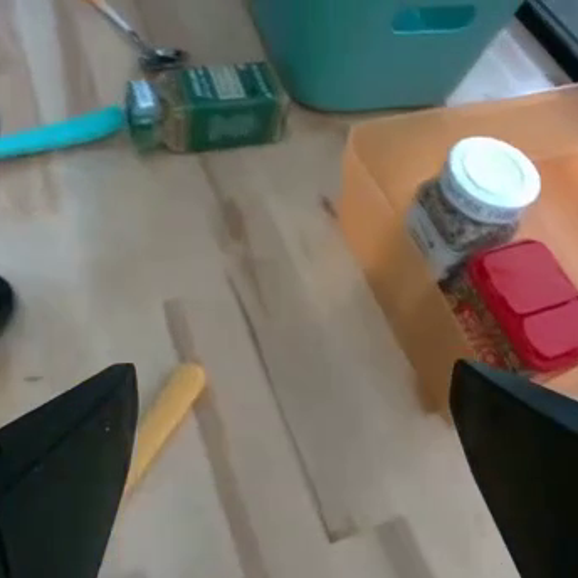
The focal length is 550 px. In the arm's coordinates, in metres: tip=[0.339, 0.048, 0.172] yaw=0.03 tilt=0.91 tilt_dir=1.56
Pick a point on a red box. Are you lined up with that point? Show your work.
Red box: at (535, 311)
Spot straight below the gripper: (255, 535)
Gap right in the image ≈ 0.124 m
Gap up in the image ≈ 0.085 m
Image right, in the arm's axes = (cos(yaw), sin(yaw)) = (cos(0.03), sin(0.03)) = (1.000, 0.030)
Image up, in the arm's axes = (-sin(yaw), cos(yaw)) = (-0.030, 1.000)
Move = gap right × image right + gap up × image up = 0.124 × (1.000, 0.030) + 0.085 × (-0.030, 1.000) = (0.121, 0.089) m
Target = tip + move = (0.339, 0.048) + (0.121, 0.089) = (0.460, 0.137) m
Length of the move = √(0.121² + 0.089²) = 0.150 m
Lined up (within 0.02 m)? 0.150 ≥ 0.02, so no
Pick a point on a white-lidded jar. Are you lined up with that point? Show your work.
White-lidded jar: at (466, 200)
Spot straight below the gripper: (255, 535)
Gap right in the image ≈ 0.091 m
Gap up in the image ≈ 0.130 m
Image right, in the arm's axes = (cos(yaw), sin(yaw)) = (cos(0.03), sin(0.03)) = (1.000, 0.030)
Image up, in the arm's axes = (-sin(yaw), cos(yaw)) = (-0.030, 1.000)
Move = gap right × image right + gap up × image up = 0.091 × (1.000, 0.030) + 0.130 × (-0.030, 1.000) = (0.087, 0.133) m
Target = tip + move = (0.339, 0.048) + (0.087, 0.133) = (0.426, 0.181) m
Length of the move = √(0.087² + 0.133²) = 0.159 m
Lined up (within 0.02 m)? 0.159 ≥ 0.02, so no
